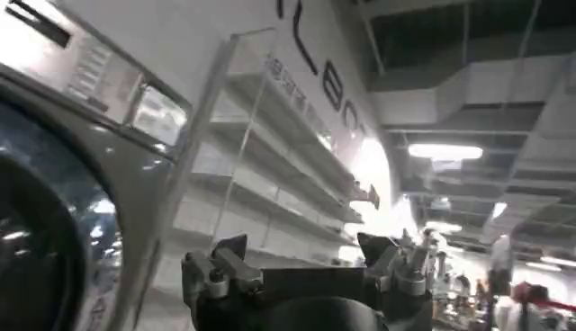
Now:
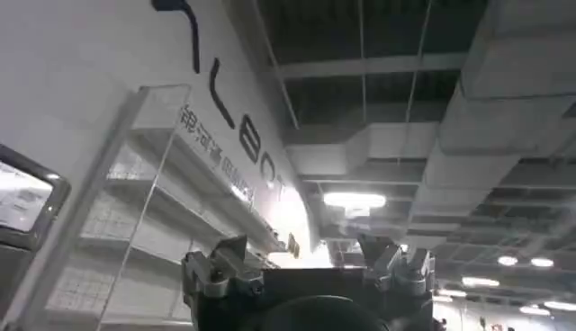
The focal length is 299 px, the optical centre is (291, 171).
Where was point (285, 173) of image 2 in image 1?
[368, 122]
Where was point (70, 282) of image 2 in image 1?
[188, 209]
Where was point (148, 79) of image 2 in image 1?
[238, 25]
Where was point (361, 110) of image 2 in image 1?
[460, 47]
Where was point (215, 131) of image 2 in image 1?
[299, 78]
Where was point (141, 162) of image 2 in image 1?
[236, 107]
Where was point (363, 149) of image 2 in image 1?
[459, 94]
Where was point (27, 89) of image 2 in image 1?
[145, 43]
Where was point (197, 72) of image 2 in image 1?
[281, 17]
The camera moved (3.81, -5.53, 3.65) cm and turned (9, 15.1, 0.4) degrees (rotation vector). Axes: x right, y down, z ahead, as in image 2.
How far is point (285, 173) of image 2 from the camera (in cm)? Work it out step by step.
In image 1: (368, 122)
Lens distortion: small
With the camera's turn undone = (368, 122) rotated by (-9, -15.1, -0.4) degrees = (287, 170)
Disparity in y = 170 - 173 = -3 px, too small to triangulate
Depth ≈ 539.3 cm
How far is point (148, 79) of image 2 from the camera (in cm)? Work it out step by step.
In image 1: (238, 25)
Lens distortion: small
With the camera's turn undone = (238, 25) rotated by (-9, -15.1, -0.4) degrees = (156, 71)
Disparity in x = 156 - 148 = 8 px, too small to triangulate
Depth ≈ 198.3 cm
